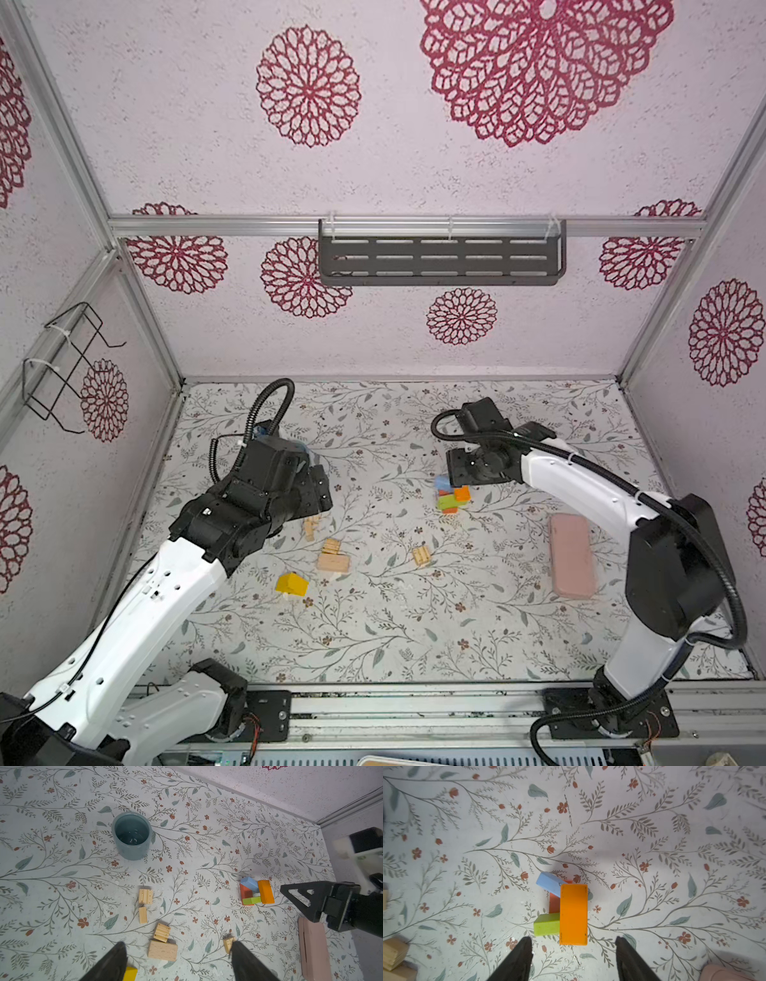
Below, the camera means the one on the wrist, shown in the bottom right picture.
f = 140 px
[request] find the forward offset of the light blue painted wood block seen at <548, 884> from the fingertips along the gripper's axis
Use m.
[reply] 0.077
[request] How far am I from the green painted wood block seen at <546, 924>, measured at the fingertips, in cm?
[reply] 7.6
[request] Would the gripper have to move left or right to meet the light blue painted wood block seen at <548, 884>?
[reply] left
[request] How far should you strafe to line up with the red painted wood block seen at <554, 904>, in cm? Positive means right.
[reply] -2.5
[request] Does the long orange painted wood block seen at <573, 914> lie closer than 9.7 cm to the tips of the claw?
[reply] Yes.
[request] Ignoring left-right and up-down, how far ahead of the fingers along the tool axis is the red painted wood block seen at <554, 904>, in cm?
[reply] 8.8
